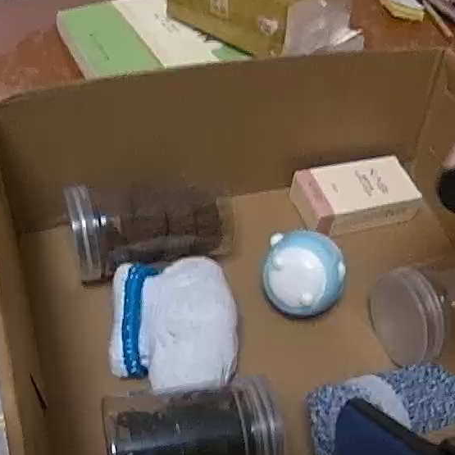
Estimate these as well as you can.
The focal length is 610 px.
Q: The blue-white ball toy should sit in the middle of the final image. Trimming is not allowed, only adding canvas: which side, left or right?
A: Right.
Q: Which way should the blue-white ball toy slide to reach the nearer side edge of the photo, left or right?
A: Right.
